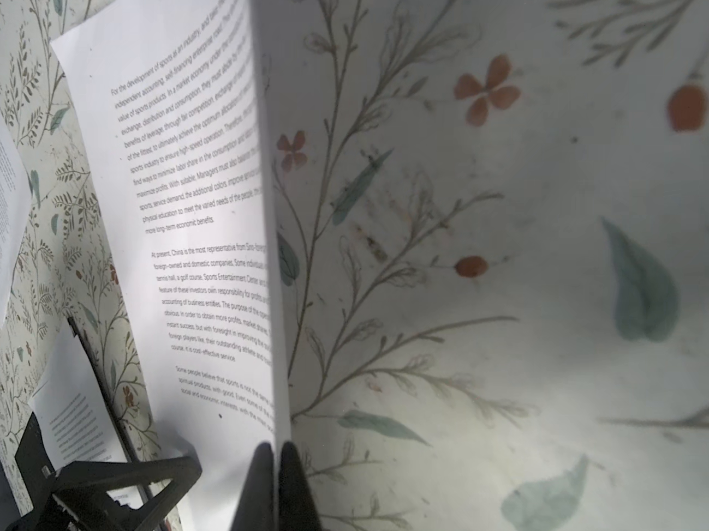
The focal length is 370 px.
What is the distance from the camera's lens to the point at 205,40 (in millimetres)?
138

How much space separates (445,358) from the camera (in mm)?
119

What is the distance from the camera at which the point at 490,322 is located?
4.35 inches

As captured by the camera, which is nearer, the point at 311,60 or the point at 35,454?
the point at 311,60

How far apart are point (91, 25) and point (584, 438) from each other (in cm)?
26.6

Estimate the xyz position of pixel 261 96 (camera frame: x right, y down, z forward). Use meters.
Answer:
(-0.035, -0.059, 0.131)

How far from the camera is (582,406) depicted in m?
0.10

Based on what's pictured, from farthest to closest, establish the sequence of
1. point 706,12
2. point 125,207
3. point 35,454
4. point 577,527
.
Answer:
point 35,454 → point 125,207 → point 577,527 → point 706,12

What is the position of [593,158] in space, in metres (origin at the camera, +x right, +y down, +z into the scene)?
(0.051, -0.022, 0.092)

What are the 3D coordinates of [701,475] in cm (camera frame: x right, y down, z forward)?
(7.2, 4.2, 9.7)

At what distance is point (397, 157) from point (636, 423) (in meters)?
0.08

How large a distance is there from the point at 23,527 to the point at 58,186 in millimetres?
205

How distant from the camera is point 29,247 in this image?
11.69 inches

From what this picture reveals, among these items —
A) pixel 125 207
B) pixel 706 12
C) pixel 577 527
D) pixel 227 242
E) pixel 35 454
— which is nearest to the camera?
pixel 706 12

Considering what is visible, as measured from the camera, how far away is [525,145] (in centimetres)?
9.7

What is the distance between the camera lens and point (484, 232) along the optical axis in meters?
0.11

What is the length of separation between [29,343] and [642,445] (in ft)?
1.65

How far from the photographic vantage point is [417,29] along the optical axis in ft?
0.33

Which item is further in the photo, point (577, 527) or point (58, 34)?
point (58, 34)

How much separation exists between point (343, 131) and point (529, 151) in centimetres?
5.2

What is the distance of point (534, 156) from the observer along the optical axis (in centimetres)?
9.7

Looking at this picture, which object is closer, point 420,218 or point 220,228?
point 420,218

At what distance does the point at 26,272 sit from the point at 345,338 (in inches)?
14.65
